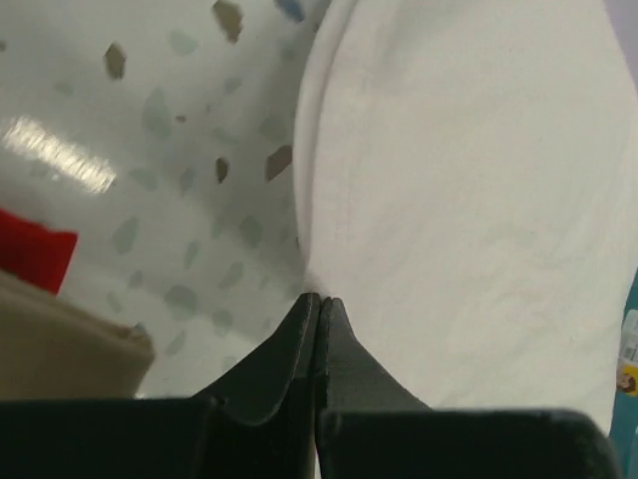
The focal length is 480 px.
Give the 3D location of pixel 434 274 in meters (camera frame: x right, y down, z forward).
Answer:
(0.078, 0.023, 0.315)

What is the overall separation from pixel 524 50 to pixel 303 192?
0.686ft

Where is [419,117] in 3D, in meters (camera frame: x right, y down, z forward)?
(0.061, -0.073, 0.279)

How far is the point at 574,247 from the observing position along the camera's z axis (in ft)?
1.29

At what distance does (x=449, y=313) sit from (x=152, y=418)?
0.31m

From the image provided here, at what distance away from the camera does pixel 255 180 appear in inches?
9.78

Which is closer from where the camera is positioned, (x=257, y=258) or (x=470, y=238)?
(x=257, y=258)

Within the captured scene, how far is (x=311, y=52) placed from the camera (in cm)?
24.7

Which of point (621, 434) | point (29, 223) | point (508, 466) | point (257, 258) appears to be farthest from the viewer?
point (621, 434)

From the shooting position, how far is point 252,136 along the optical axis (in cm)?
24.2

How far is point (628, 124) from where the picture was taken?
16.83 inches

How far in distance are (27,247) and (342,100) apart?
0.15 metres

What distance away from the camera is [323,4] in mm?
256

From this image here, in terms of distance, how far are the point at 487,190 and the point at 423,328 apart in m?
0.11

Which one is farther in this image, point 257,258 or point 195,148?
point 257,258

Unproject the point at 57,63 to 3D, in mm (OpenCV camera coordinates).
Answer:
(-98, -66, 181)

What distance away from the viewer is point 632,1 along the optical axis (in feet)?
1.35

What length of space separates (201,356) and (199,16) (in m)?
0.16

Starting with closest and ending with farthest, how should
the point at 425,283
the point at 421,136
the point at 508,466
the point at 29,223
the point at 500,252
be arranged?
the point at 508,466 → the point at 29,223 → the point at 421,136 → the point at 425,283 → the point at 500,252

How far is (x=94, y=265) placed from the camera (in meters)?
0.20

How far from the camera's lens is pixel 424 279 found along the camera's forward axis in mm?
310

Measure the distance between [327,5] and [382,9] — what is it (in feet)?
0.10

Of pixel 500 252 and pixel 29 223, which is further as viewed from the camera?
pixel 500 252
